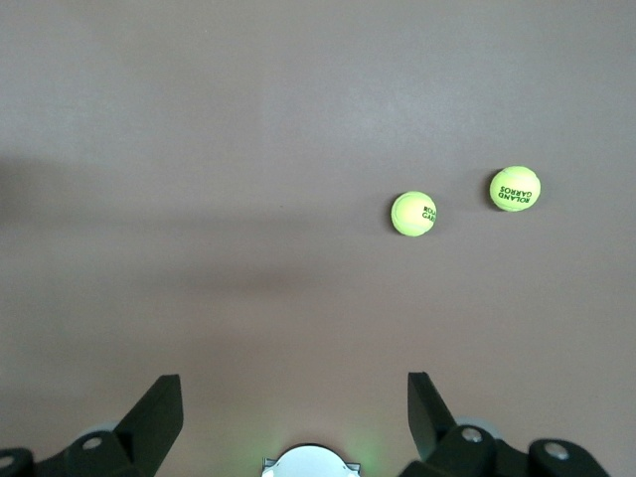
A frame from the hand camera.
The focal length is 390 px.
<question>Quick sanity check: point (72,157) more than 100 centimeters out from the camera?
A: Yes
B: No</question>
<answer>B</answer>
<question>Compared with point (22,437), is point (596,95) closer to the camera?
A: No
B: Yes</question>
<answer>B</answer>
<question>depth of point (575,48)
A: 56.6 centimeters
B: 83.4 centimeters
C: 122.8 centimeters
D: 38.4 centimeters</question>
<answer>A</answer>
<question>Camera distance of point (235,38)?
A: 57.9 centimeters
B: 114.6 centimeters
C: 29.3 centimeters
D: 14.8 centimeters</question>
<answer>A</answer>
